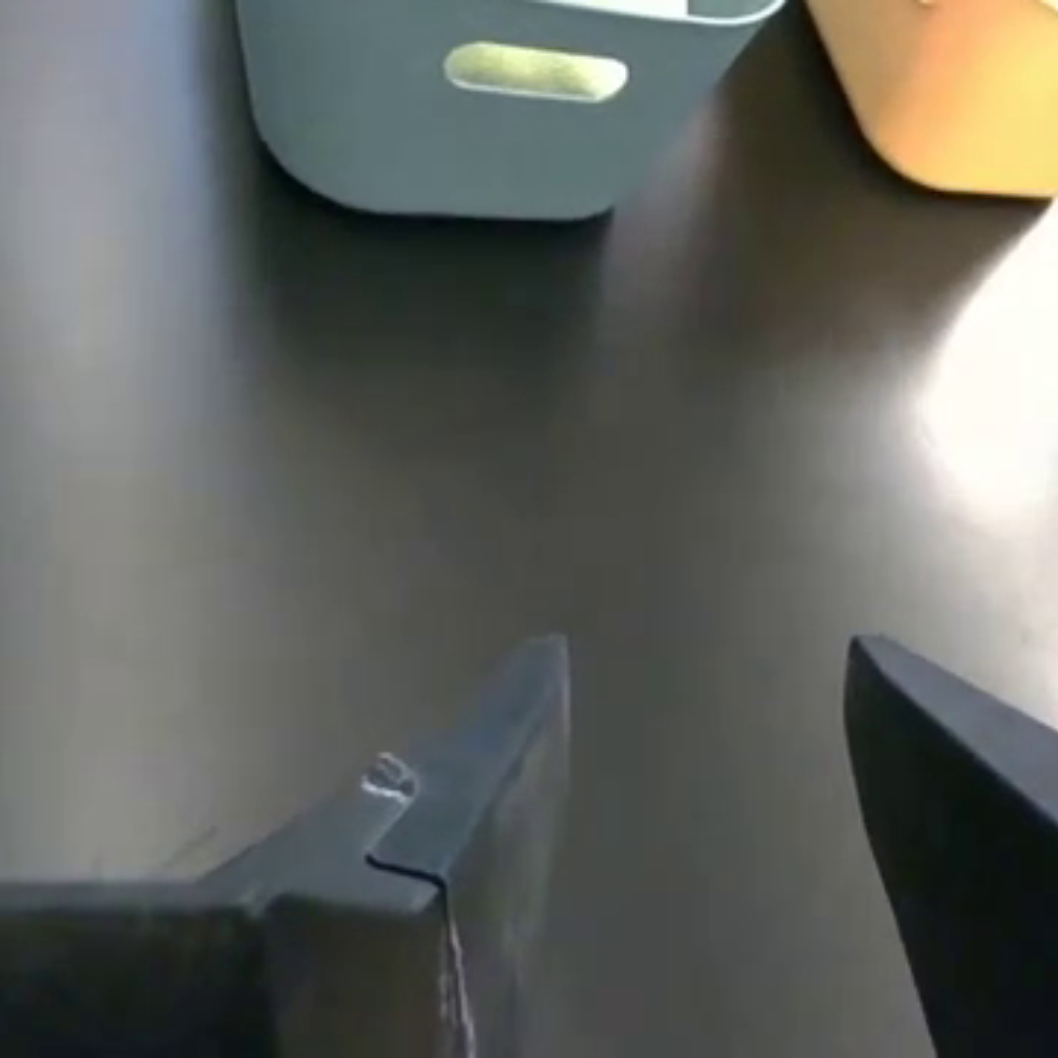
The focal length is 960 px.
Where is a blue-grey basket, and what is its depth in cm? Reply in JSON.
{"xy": [451, 107], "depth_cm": 31.6}
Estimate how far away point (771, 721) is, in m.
0.34
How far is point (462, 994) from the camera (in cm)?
6.2
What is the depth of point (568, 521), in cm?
34.5
